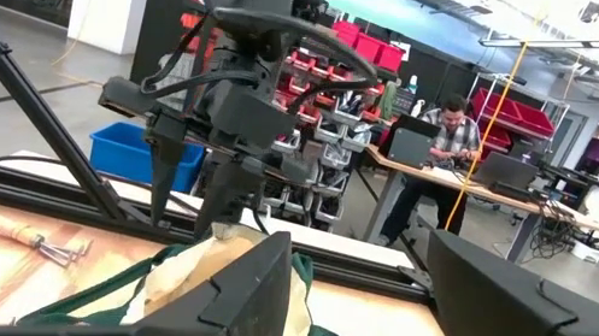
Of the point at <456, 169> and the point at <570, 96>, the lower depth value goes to the point at <456, 169>.
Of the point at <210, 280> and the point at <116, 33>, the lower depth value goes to the point at <210, 280>.
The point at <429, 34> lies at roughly 488 centimeters from the camera.
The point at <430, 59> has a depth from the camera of 470 centimeters.
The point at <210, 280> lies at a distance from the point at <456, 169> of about 265 centimeters.
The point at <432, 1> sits 479 centimeters from the camera.
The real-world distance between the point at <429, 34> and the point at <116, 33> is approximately 385 centimeters.
